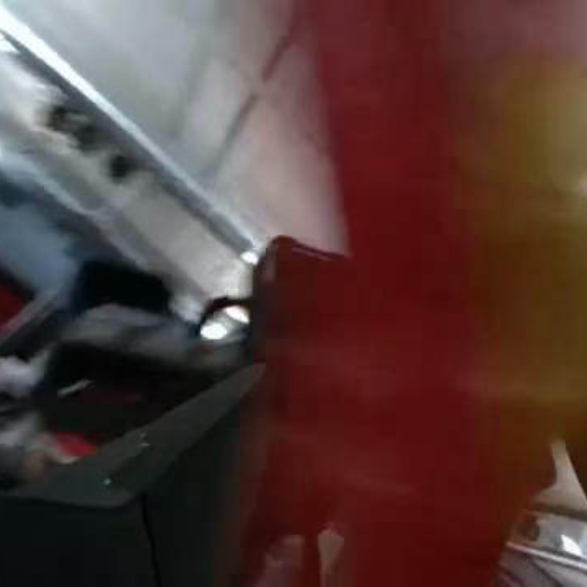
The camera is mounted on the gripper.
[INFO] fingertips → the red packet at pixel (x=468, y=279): 25 mm.
